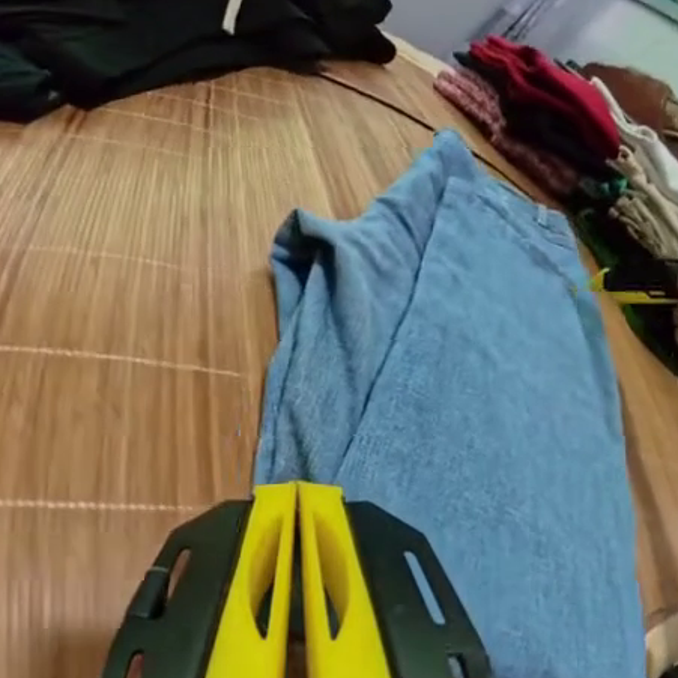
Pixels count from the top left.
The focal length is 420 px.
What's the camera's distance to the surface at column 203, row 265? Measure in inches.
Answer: 11.0 inches
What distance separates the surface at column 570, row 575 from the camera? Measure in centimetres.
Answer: 25.0 centimetres
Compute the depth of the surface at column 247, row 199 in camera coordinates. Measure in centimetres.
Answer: 35.4 centimetres
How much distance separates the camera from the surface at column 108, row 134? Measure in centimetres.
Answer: 33.2 centimetres
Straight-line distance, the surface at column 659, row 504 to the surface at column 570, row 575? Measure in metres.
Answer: 0.346 metres
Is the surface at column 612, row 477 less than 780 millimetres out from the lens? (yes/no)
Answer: yes
